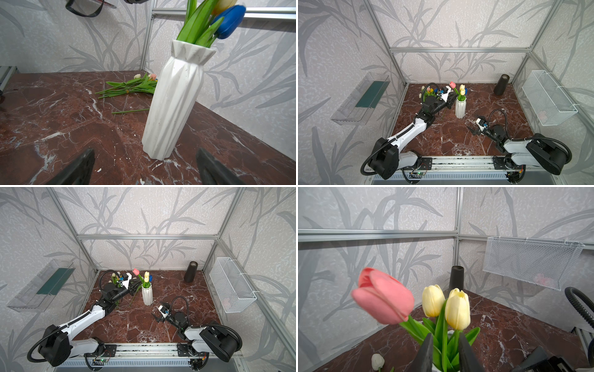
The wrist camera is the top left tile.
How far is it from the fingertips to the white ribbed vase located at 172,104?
Distance is 107 millimeters.

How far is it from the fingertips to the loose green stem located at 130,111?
Distance is 289 millimeters.

